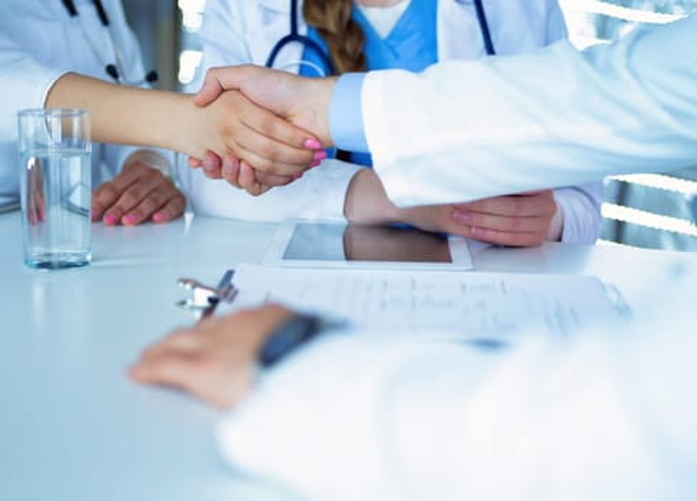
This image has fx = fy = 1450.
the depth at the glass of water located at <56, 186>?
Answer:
1338 millimeters
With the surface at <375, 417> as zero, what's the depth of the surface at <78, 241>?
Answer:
429 millimeters
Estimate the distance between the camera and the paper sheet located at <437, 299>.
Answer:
1204 millimeters
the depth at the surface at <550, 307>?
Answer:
1194 millimeters
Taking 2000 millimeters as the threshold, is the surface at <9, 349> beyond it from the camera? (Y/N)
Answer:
N
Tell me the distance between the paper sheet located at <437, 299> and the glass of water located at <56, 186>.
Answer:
381 millimeters
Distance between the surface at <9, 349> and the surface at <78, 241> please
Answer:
240 millimeters
